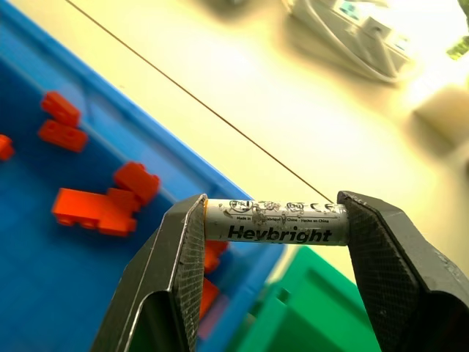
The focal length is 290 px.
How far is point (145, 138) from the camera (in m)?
0.205
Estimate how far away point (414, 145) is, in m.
0.388
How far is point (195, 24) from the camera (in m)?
0.354
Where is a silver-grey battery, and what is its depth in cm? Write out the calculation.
Position in the image: (274, 223)
Edge pixels: (205, 219), (347, 225)
Size in pixels = √((347 - 205)² + (225 - 219)²) = 142 px
Real size ≈ 4.6 cm
Distance from the camera = focal length × real size / size in pixels = 290 × 4.6 / 142 = 9.4 cm
